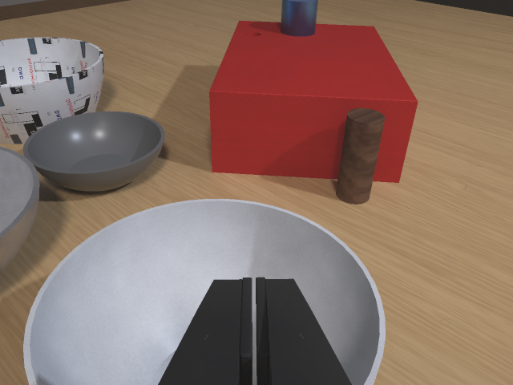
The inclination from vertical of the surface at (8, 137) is 24°.
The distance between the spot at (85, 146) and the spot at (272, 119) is 0.159 meters.
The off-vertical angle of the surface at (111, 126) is 29°.
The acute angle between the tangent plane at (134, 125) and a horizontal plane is 64°.
